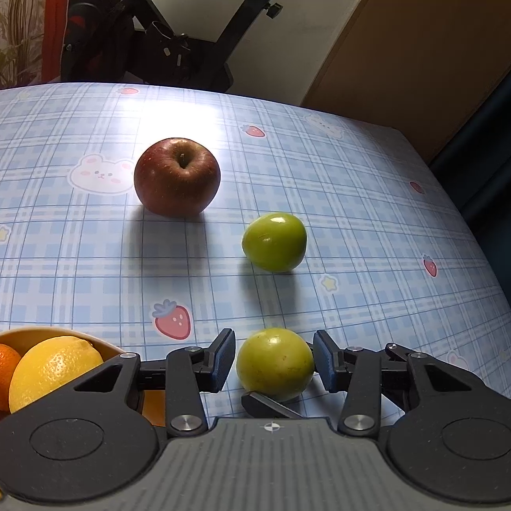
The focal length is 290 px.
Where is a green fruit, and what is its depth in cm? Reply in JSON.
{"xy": [275, 240], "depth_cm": 20.8}
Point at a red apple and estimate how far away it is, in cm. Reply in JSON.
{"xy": [177, 173], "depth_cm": 18.5}
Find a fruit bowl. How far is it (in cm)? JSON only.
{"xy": [153, 407], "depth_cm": 13.7}
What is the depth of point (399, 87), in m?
0.466
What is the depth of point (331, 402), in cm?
19.9
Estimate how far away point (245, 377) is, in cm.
16.4
